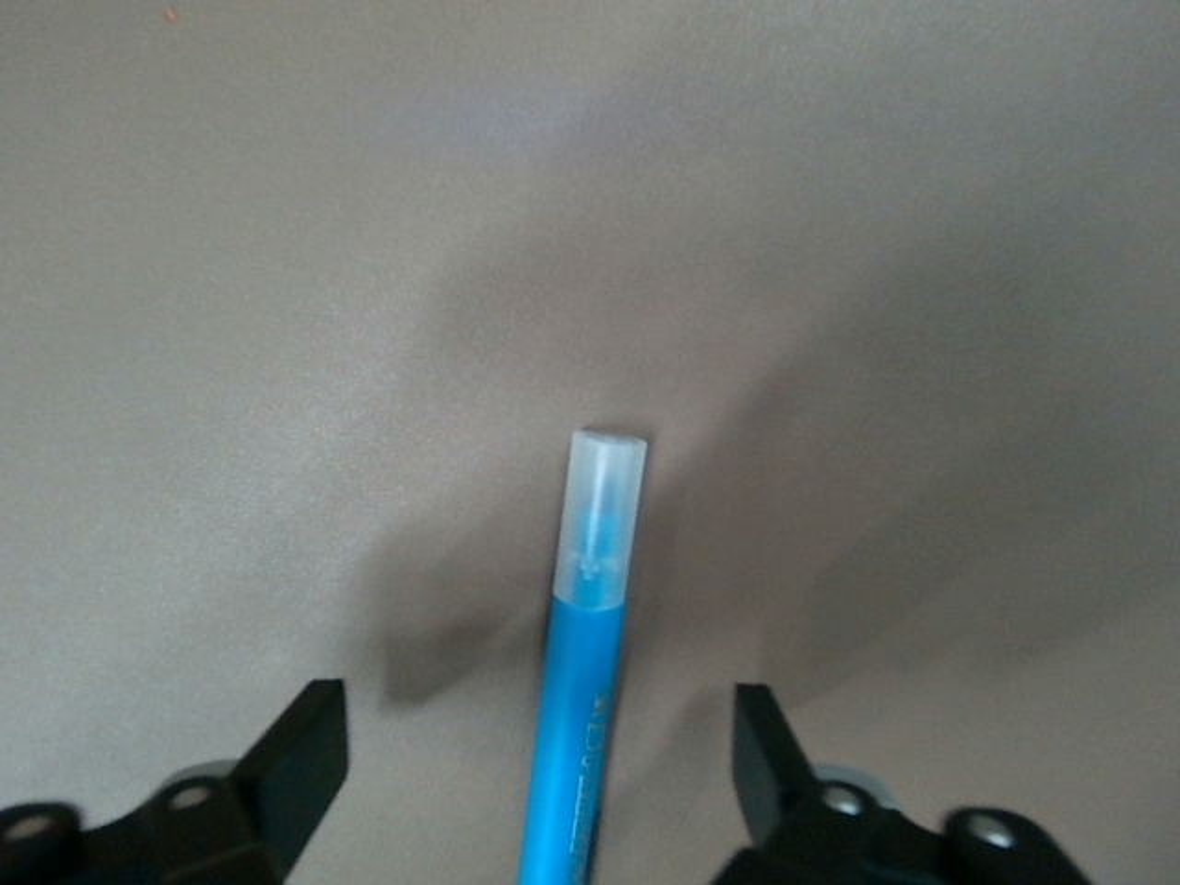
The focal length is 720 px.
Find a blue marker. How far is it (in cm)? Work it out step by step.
Pixel: (587, 666)
Opposite edges: (545, 656), (616, 665)
Size in the image = sqrt((616 - 545)^2 + (665 - 656)^2) = 72 px
True size: about 1.6 cm
Distance = focal length * true size / size in the image = 720 * 1.6 / 72 = 16.0 cm
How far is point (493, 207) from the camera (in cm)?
15.0
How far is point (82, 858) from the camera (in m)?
0.100
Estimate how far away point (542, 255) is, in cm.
15.1
